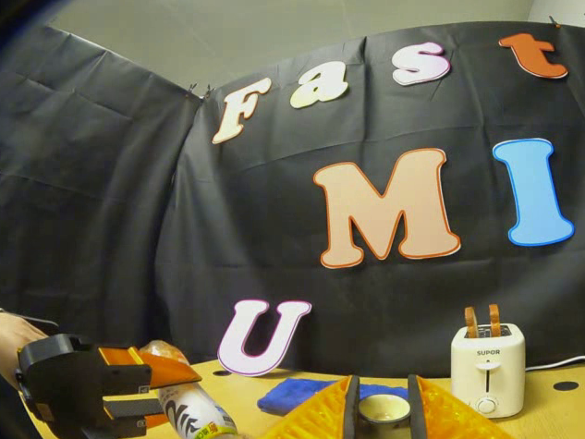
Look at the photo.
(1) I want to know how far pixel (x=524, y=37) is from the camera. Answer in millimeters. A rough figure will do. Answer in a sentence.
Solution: Pixel (x=524, y=37) appears at a camera distance of 683 millimeters.
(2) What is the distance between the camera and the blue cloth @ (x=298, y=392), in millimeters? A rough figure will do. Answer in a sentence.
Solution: The z-distance from the camera to the blue cloth @ (x=298, y=392) is 544 millimeters.
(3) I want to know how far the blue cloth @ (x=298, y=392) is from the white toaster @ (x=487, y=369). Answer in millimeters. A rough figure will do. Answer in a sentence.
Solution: A string stretched from the blue cloth @ (x=298, y=392) to the white toaster @ (x=487, y=369) would measure 398 millimeters.
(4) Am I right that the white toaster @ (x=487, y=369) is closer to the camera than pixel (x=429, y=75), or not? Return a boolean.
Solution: True
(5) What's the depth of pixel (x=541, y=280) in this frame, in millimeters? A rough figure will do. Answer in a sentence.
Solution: The estimated depth of pixel (x=541, y=280) from the camera is 475 millimeters.
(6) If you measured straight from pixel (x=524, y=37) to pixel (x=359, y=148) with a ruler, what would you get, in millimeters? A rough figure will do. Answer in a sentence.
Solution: The distance separating pixel (x=524, y=37) and pixel (x=359, y=148) is roughly 857 millimeters.
